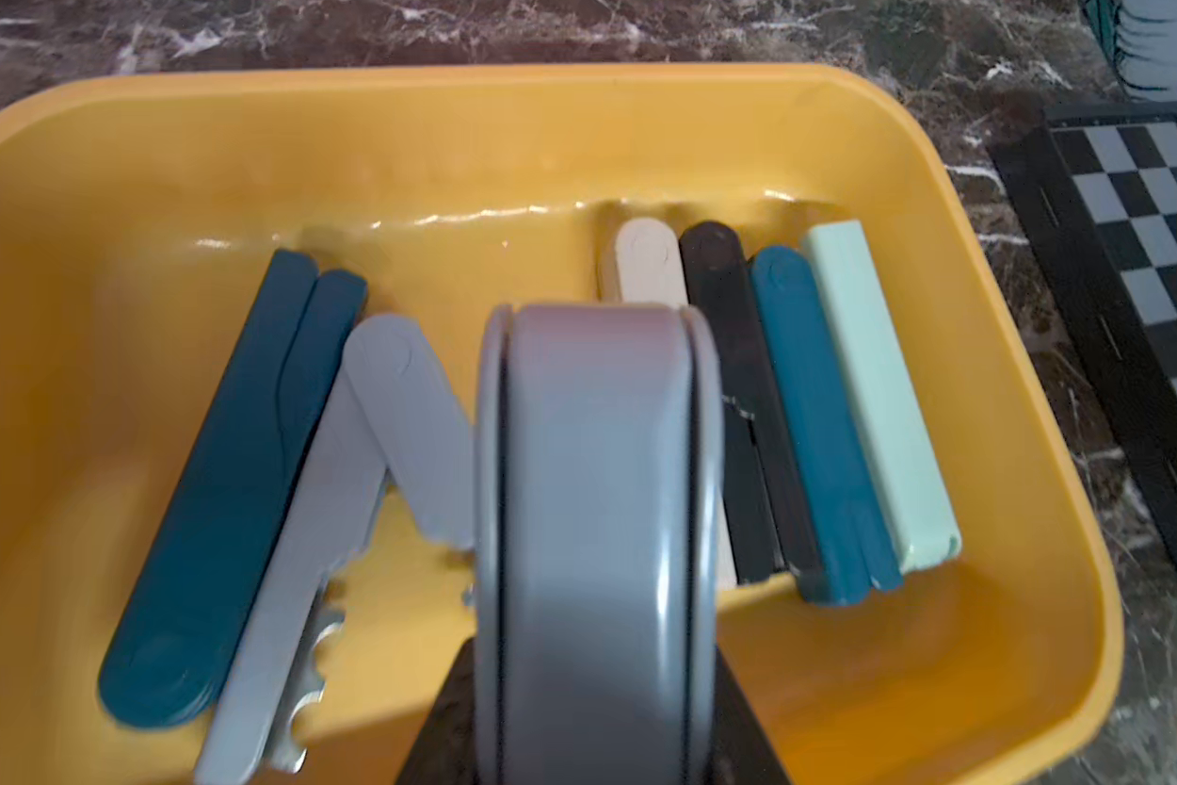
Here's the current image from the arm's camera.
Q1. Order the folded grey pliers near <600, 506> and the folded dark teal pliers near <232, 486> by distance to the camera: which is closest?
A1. Between the folded grey pliers near <600, 506> and the folded dark teal pliers near <232, 486>, the lens is nearest to the folded grey pliers.

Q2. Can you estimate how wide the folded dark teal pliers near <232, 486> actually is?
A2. The physical width of the folded dark teal pliers near <232, 486> comes out to 33 millimetres.

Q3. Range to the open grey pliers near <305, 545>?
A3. Measured from the camera, the open grey pliers near <305, 545> is 203 millimetres away.

